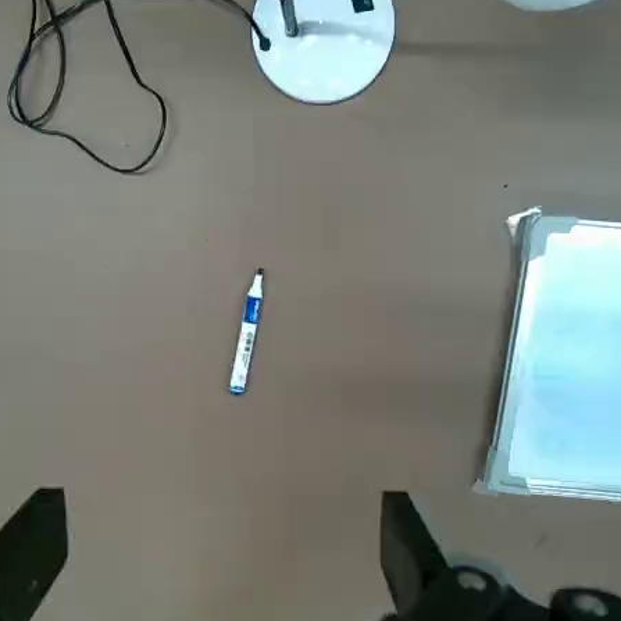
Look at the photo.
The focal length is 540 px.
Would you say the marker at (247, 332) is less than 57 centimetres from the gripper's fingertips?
Yes
